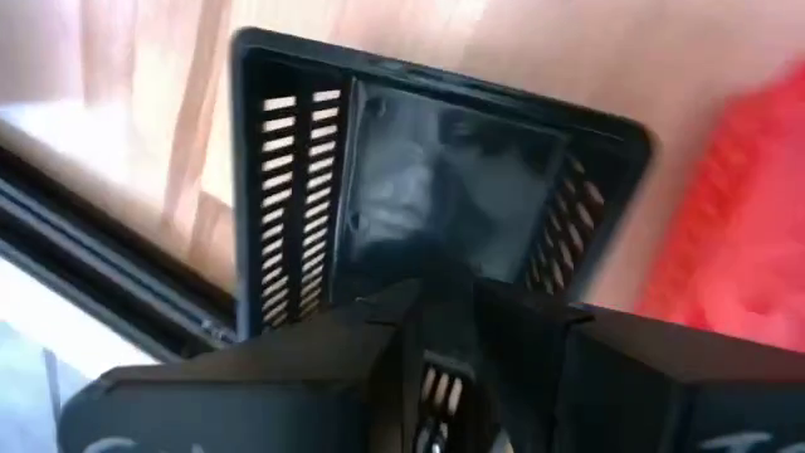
which direction should the robot hand go, and how much, to face the black basket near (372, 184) straight on Answer: For a straight-on approach to the black basket, shift the end effector 2.5 centimetres to the left and 1.2 centimetres up.
What forward distance along the gripper's axis separates the fingertips from the black basket? Answer: Counting only the direction the gripper points, the black basket is ahead of the jaw tips by 8.3 centimetres.
